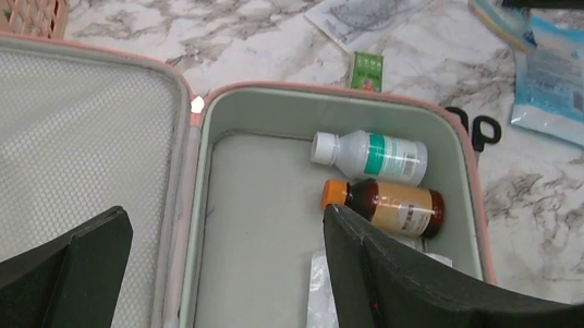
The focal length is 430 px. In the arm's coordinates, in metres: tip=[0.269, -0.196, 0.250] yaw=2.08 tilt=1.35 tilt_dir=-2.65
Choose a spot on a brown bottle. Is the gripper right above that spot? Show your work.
Brown bottle: at (401, 209)
Going straight down, the gripper lands at: (212, 309)
Offset right in the picture ~ 0.156 m
Offset up in the picture ~ 0.074 m
Picture right, in the arm's axes = (cos(yaw), sin(yaw)) = (cos(2.08), sin(2.08)) = (-0.487, 0.873)
Picture up, in the arm's axes = (-sin(yaw), cos(yaw)) = (-0.873, -0.487)
Move = offset right * picture right + offset up * picture up = 0.156 * (-0.487, 0.873) + 0.074 * (-0.873, -0.487) = (-0.141, 0.100) m
Target = tip + move = (0.269, -0.196) + (-0.141, 0.100) = (0.128, -0.096) m
Distance to move = sqrt((-0.141)**2 + 0.100**2) = 0.173 m
Lined up (within 0.02 m)? 0.173 >= 0.02, so no
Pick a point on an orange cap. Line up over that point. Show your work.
Orange cap: at (336, 189)
Going straight down, the gripper lands at: (212, 309)
Offset right in the picture ~ 0.103 m
Offset up in the picture ~ 0.095 m
Picture right, in the arm's axes = (cos(yaw), sin(yaw)) = (cos(2.08), sin(2.08)) = (-0.487, 0.873)
Picture up, in the arm's axes = (-sin(yaw), cos(yaw)) = (-0.873, -0.487)
Move = offset right * picture right + offset up * picture up = 0.103 * (-0.487, 0.873) + 0.095 * (-0.873, -0.487) = (-0.133, 0.044) m
Target = tip + move = (0.269, -0.196) + (-0.133, 0.044) = (0.136, -0.152) m
Distance to move = sqrt((-0.133)**2 + 0.044**2) = 0.140 m
Lined up before moving (within 0.02 m)? 0.140 >= 0.02, so no
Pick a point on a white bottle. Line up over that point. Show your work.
White bottle: at (365, 155)
Going straight down, the gripper lands at: (212, 309)
Offset right in the picture ~ 0.131 m
Offset up in the picture ~ 0.124 m
Picture right, in the arm's axes = (cos(yaw), sin(yaw)) = (cos(2.08), sin(2.08)) = (-0.487, 0.873)
Picture up, in the arm's axes = (-sin(yaw), cos(yaw)) = (-0.873, -0.487)
Move = offset right * picture right + offset up * picture up = 0.131 * (-0.487, 0.873) + 0.124 * (-0.873, -0.487) = (-0.172, 0.054) m
Target = tip + move = (0.269, -0.196) + (-0.172, 0.054) = (0.097, -0.142) m
Distance to move = sqrt((-0.172)**2 + 0.054**2) = 0.180 m
Lined up before moving (within 0.02 m)? 0.180 >= 0.02, so no
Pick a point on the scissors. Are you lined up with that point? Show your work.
Scissors: at (481, 138)
Going straight down, the gripper lands at: (212, 309)
Offset right in the picture ~ 0.281 m
Offset up in the picture ~ 0.174 m
Picture right, in the arm's axes = (cos(yaw), sin(yaw)) = (cos(2.08), sin(2.08)) = (-0.487, 0.873)
Picture up, in the arm's axes = (-sin(yaw), cos(yaw)) = (-0.873, -0.487)
Move = offset right * picture right + offset up * picture up = 0.281 * (-0.487, 0.873) + 0.174 * (-0.873, -0.487) = (-0.289, 0.161) m
Target = tip + move = (0.269, -0.196) + (-0.289, 0.161) = (-0.020, -0.035) m
Distance to move = sqrt((-0.289)**2 + 0.161**2) = 0.331 m
Lined up (within 0.02 m)? 0.331 >= 0.02, so no
